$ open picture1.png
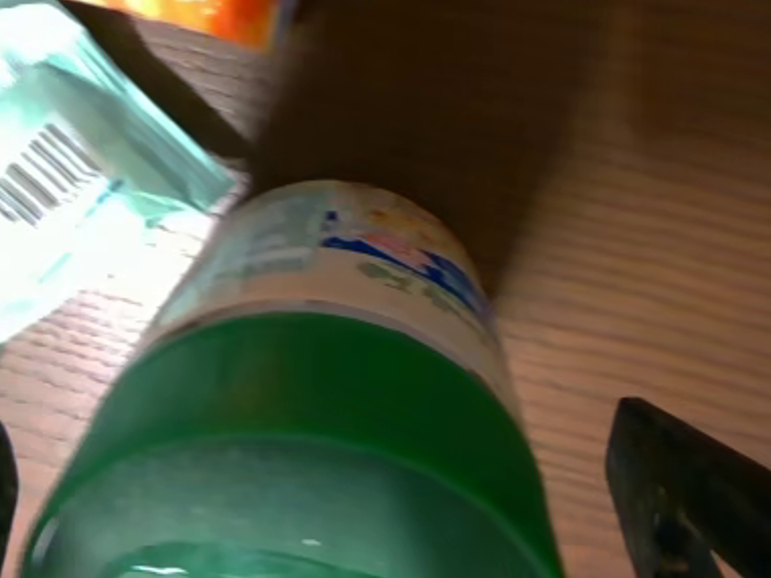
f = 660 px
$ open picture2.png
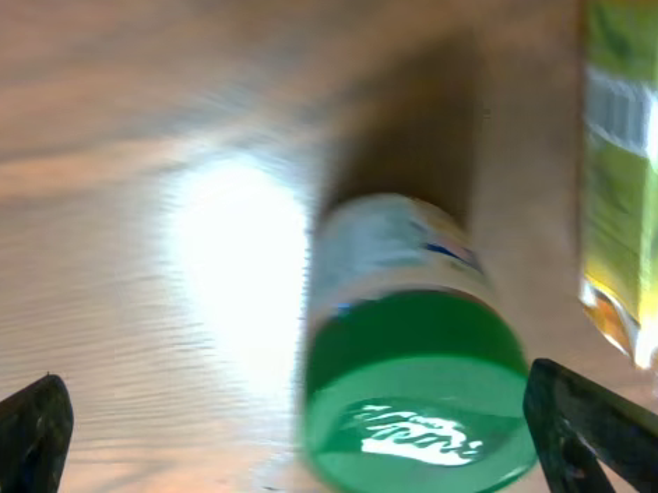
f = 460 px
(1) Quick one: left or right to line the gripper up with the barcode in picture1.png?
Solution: Left
